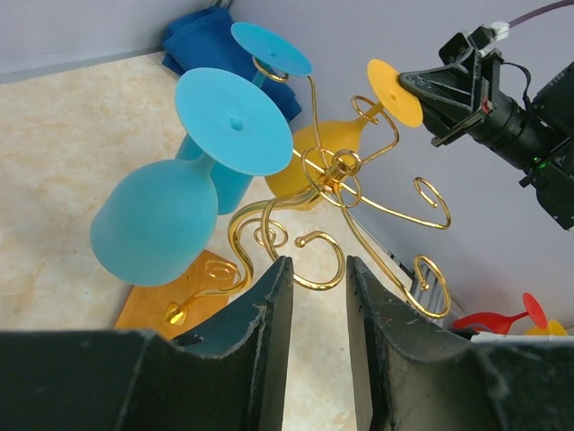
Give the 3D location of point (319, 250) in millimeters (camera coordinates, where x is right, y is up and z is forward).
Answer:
(63, -66, 728)

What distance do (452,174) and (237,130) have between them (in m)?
0.665

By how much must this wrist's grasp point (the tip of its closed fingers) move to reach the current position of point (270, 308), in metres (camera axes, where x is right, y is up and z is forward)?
(-0.016, -0.003, -0.055)

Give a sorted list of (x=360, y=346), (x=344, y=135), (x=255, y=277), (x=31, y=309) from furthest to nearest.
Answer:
(x=255, y=277), (x=31, y=309), (x=344, y=135), (x=360, y=346)

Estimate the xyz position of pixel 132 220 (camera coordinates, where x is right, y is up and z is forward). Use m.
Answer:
(-0.108, -0.003, 0.281)

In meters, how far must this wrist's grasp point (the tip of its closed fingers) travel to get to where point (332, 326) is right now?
0.529

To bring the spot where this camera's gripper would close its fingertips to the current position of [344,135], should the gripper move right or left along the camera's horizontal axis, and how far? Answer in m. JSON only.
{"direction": "right", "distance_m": 0.046}

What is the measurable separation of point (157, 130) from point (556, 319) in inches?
35.62

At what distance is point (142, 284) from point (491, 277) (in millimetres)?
783

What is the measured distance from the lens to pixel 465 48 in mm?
449

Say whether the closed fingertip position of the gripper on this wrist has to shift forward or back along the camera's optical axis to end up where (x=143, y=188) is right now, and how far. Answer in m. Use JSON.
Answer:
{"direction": "forward", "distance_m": 0.128}

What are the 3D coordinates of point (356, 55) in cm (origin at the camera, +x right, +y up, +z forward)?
(13.9, 31.9, 76.0)

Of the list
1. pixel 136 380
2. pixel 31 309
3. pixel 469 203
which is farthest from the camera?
pixel 469 203

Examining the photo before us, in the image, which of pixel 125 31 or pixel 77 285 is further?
pixel 125 31

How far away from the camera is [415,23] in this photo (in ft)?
2.238

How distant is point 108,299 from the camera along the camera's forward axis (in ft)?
1.557

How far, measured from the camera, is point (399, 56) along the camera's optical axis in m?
0.722

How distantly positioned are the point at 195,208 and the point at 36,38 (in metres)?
0.479

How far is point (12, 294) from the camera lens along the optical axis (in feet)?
1.396

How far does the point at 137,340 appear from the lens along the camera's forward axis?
35mm

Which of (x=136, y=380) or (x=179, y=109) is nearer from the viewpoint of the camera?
(x=136, y=380)

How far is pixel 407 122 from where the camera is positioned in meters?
0.345

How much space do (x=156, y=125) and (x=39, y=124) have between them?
16.9 centimetres

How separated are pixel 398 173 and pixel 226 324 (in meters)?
0.804

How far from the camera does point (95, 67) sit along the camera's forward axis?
65.6 centimetres

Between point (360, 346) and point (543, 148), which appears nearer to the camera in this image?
point (360, 346)

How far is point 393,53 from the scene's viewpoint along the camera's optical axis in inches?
28.58
